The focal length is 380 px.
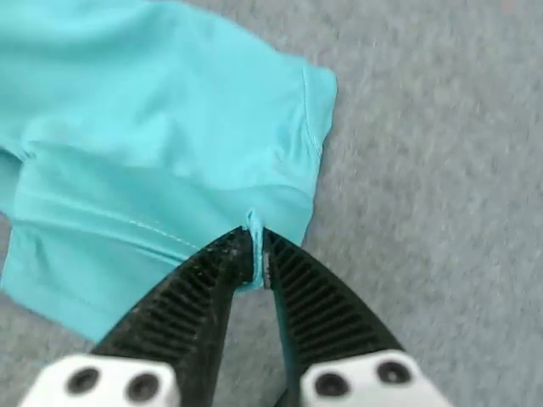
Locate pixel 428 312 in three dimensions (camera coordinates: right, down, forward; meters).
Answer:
(0.128, 0.091, 0.308)

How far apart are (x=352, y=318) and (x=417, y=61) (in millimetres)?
285

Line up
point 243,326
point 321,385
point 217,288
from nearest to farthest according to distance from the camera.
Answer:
point 321,385 → point 217,288 → point 243,326

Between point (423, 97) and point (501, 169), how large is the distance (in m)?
0.103

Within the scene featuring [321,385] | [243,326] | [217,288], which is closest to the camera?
[321,385]

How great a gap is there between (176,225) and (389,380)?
0.174 meters

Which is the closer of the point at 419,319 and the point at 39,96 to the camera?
the point at 39,96

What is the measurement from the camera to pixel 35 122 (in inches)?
8.42

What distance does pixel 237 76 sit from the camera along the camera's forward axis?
0.259 m

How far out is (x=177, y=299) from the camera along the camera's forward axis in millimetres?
99

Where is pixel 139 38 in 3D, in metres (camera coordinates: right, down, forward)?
(-0.078, -0.098, 0.238)

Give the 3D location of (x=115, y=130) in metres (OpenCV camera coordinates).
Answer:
(-0.088, -0.040, 0.224)

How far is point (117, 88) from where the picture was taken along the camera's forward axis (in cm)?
23.1

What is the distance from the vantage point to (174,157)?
23.4 cm

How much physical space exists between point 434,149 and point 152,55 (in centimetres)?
23.0

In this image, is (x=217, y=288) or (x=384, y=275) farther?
(x=384, y=275)

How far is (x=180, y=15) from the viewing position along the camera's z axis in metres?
0.247

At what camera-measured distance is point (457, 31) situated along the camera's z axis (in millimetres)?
335

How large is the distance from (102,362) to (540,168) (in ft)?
1.368

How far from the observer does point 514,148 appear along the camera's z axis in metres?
0.355

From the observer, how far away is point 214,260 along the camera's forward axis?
0.381 feet

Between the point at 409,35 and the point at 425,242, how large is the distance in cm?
16.9
